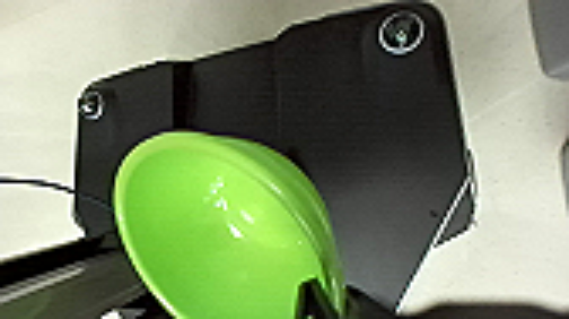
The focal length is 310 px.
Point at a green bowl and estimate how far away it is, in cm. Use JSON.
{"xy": [215, 232], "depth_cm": 18.7}
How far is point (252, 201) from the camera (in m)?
0.18
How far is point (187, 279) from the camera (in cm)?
17.3
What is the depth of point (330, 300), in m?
0.13
